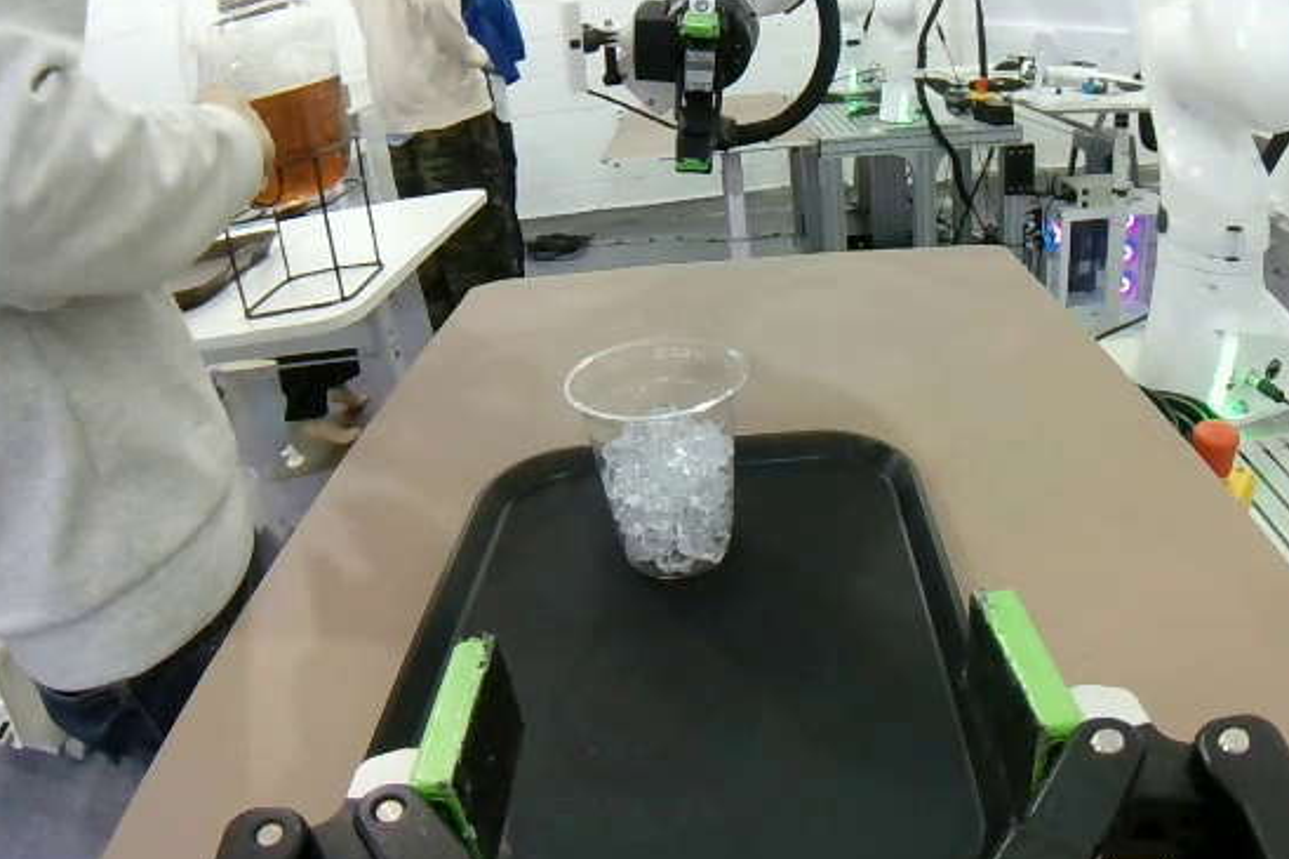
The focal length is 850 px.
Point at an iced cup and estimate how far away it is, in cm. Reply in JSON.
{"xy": [659, 464], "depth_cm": 39.8}
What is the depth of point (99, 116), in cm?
37.4
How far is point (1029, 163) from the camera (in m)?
2.313
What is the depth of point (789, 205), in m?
3.733
